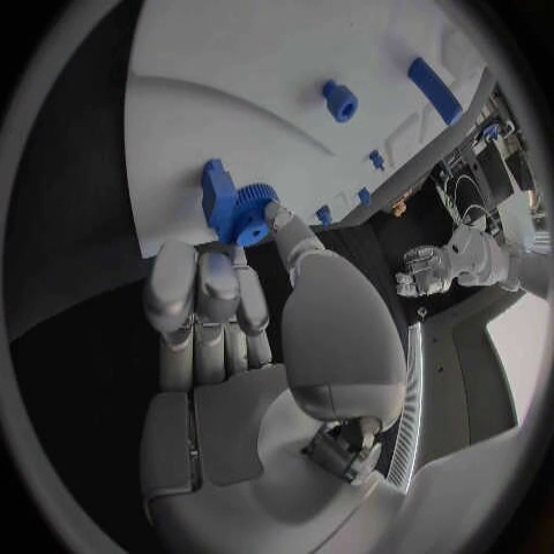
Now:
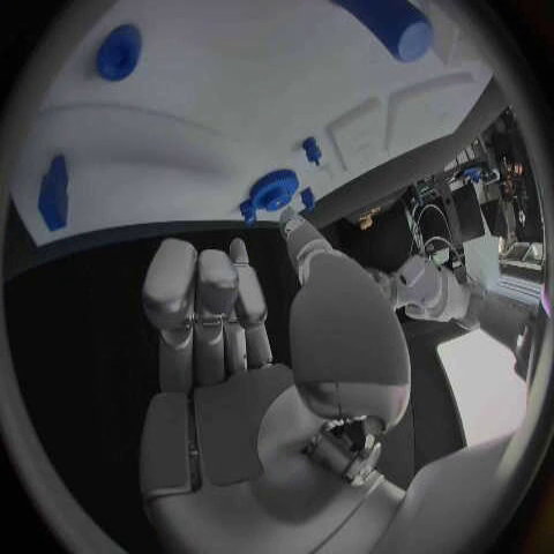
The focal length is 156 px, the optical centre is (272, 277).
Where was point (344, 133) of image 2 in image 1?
[396, 142]
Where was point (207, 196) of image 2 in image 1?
[299, 205]
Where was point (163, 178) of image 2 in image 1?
[280, 190]
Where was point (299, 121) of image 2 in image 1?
[372, 141]
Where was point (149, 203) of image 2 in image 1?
hidden
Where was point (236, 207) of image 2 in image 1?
[314, 213]
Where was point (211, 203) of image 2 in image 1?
[299, 211]
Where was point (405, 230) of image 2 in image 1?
[440, 207]
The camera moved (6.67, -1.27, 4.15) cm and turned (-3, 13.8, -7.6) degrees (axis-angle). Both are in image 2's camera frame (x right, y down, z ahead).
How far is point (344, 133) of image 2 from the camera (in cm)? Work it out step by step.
Match in image 1: (396, 142)
Lens distortion: too large to triangulate
Depth by eye: about 11.4 cm
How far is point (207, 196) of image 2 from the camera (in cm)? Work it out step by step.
Match in image 1: (299, 205)
Lens distortion: too large to triangulate
Depth by eye: about 14.5 cm
